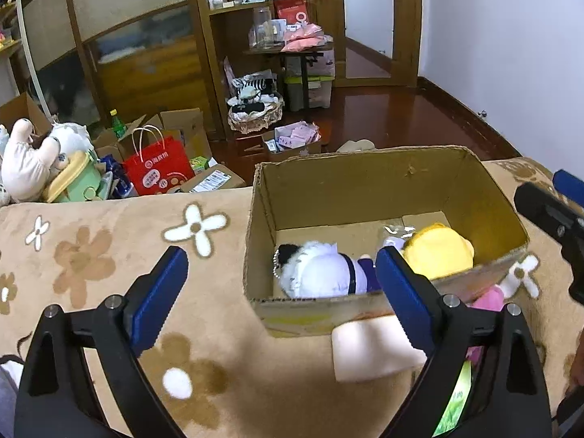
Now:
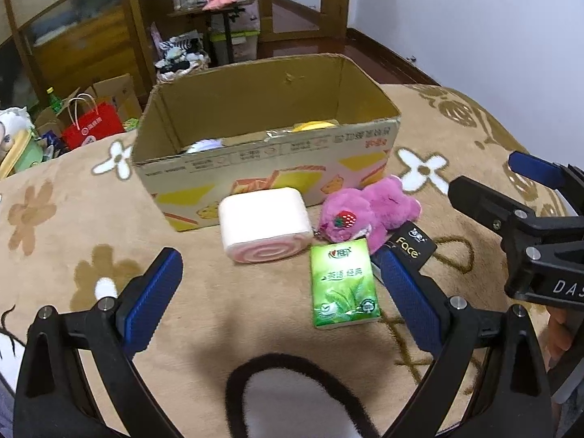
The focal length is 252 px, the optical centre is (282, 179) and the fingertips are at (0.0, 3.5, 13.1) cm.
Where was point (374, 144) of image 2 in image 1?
[500, 269]
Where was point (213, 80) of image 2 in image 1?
[324, 166]
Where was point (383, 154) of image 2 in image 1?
[501, 274]
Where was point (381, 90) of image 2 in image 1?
[506, 199]
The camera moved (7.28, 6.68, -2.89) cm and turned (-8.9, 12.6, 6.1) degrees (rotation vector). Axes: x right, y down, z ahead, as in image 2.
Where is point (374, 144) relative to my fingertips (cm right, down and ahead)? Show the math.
Same point in image 1: (500, 269)
Lens distortion: too large to triangulate
Depth by eye ≈ 22.1 cm
Right of the camera ≈ 8.6 cm
Down from the camera ≈ -3.3 cm
From the fingertips = (right, down, depth) − fingertips = (8.6, -3.3, 22.1) − (0.0, 3.5, 13.1) = (8.6, -6.8, 9.0) cm
Between the fingers? no
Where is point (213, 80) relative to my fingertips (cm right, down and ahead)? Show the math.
Same point in image 1: (324, 166)
Lens distortion: too large to triangulate
Depth by eye ≈ 28.1 cm
Right of the camera ≈ -8.3 cm
Down from the camera ≈ -12.0 cm
From the fingertips = (right, down, depth) − fingertips = (-8.3, -12.0, 28.1) − (0.0, 3.5, 13.1) = (-8.3, -15.5, 15.0) cm
Between the fingers? no
